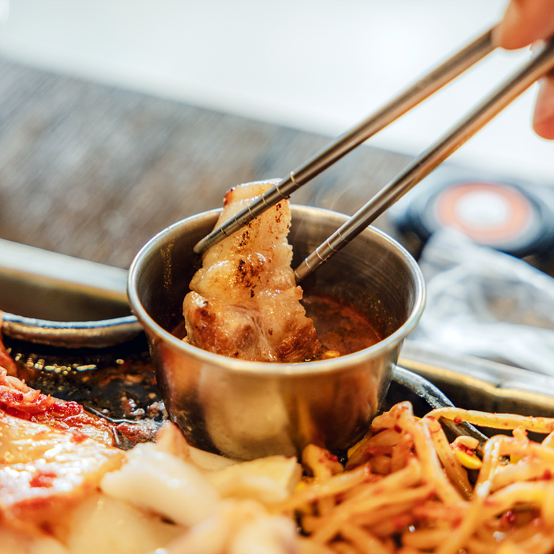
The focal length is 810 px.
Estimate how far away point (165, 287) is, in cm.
20.1
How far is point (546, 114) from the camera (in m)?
0.188
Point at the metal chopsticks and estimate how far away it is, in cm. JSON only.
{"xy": [355, 136], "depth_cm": 18.0}
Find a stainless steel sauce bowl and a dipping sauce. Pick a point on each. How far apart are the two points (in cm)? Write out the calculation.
Stainless steel sauce bowl: pixel (277, 388), depth ≈ 16.4 cm
Dipping sauce: pixel (331, 327), depth ≈ 21.2 cm
Gap in the image plane ≈ 1.7 cm
Depth gap = 21.2 - 16.4 = 4.8 cm
Total distance = √(gap in the image plane² + depth gap²) = √(1.7² + 4.8²) = 5.1 cm
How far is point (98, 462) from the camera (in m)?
0.173
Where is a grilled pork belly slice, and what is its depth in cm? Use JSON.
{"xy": [250, 289], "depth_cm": 19.3}
